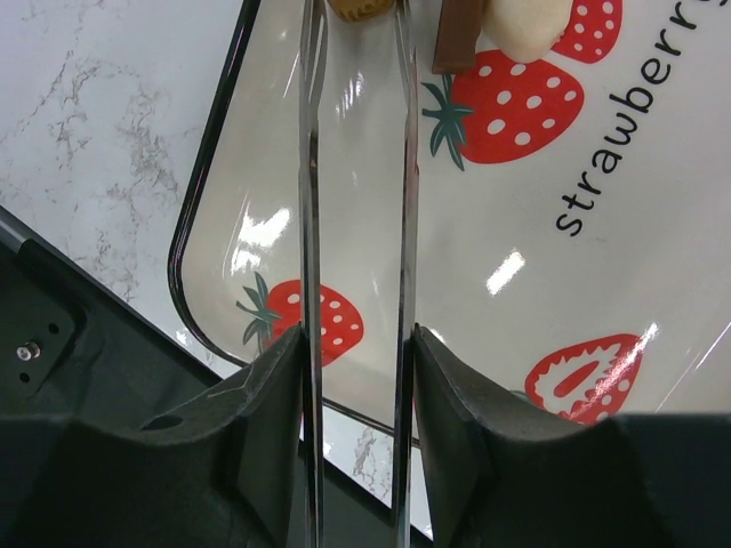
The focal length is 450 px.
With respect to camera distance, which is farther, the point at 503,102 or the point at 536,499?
the point at 503,102

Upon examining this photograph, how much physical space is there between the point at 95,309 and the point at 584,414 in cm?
26.2

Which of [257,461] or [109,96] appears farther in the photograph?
[109,96]

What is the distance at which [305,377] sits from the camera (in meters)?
0.135

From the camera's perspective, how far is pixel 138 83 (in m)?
0.210

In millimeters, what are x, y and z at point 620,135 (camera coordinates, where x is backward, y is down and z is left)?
(-184, -58, -107)

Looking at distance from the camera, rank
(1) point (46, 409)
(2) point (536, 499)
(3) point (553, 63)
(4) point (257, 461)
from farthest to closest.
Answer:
(1) point (46, 409) > (3) point (553, 63) > (4) point (257, 461) > (2) point (536, 499)

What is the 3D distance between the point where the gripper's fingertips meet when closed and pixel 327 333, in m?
0.079

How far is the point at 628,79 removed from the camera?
178mm

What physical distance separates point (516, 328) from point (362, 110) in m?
0.123

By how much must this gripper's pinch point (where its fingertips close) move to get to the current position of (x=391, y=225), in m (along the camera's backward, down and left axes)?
(-0.058, -0.044, -0.015)

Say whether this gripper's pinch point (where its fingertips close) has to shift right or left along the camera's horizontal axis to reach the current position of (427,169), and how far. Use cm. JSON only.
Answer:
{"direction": "right", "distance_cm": 3.0}

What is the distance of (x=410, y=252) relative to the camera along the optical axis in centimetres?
20.9

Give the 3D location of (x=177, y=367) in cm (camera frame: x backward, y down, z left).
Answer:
(-24.5, 5.1, 10.2)

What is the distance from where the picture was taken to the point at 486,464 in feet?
0.193

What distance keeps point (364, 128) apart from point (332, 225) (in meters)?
0.046

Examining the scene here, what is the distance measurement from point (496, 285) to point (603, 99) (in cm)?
8.9

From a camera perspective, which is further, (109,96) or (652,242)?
(109,96)

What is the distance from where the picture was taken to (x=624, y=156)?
0.186m

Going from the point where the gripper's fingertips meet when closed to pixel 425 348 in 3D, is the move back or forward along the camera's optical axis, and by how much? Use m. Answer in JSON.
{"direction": "back", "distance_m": 0.028}

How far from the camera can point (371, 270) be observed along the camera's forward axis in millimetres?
214

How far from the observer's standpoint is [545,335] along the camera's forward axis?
21.0 cm

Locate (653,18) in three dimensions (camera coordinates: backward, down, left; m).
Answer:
(-0.172, -0.100, -0.113)

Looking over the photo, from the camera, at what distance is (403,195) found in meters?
0.203

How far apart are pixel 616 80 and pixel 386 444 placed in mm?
203

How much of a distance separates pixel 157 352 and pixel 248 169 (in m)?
0.115

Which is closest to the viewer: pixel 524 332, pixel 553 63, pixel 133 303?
pixel 553 63
